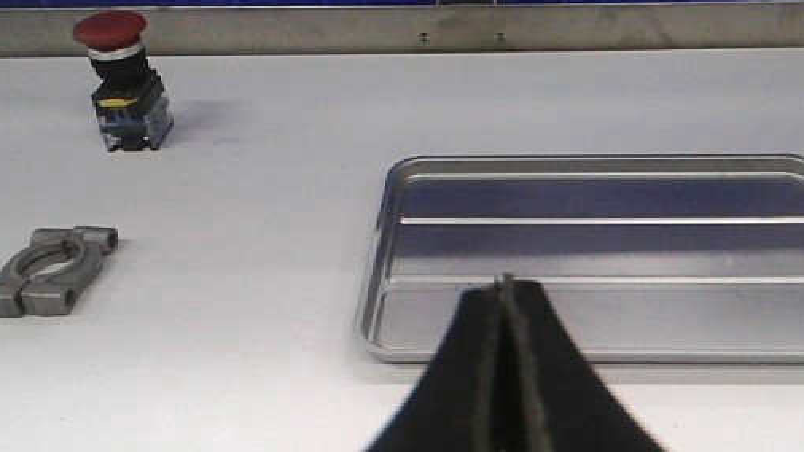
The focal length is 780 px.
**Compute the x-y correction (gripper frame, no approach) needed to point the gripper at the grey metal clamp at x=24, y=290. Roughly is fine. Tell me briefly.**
Shift 21 cm left and 12 cm down.

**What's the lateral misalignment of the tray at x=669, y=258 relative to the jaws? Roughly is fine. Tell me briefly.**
About 8 cm right, I think.

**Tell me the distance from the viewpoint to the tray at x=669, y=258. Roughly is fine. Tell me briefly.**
Roughly 37 cm from the viewpoint.

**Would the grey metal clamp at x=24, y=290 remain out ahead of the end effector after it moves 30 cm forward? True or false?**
false

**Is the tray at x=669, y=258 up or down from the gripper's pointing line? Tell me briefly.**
It's down.

